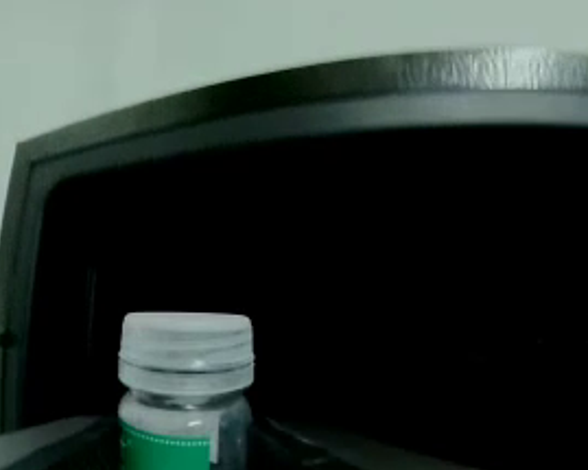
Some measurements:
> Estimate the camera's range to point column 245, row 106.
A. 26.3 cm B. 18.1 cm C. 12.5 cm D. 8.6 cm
C. 12.5 cm
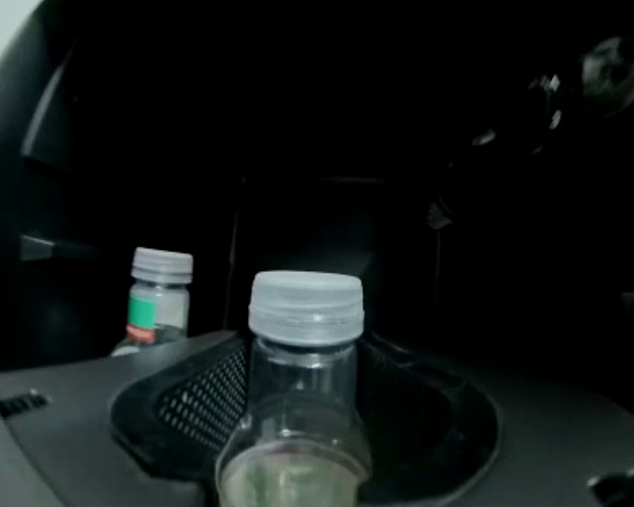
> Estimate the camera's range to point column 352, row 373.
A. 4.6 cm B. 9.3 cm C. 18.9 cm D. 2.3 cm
B. 9.3 cm
